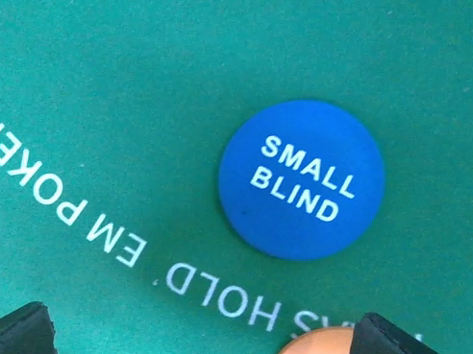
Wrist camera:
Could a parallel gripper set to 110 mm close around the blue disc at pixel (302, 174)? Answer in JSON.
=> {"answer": true}
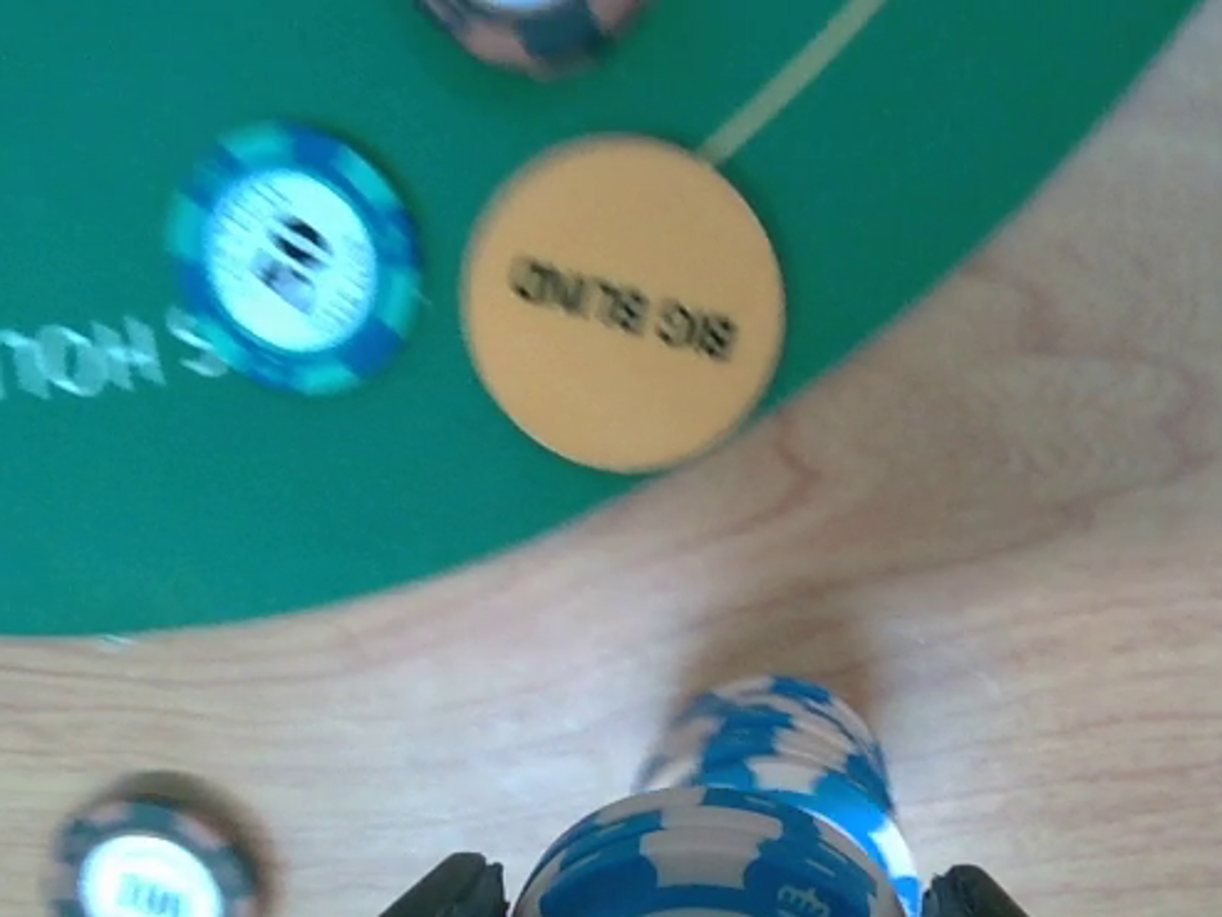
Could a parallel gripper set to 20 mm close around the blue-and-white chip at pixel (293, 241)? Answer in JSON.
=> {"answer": false}
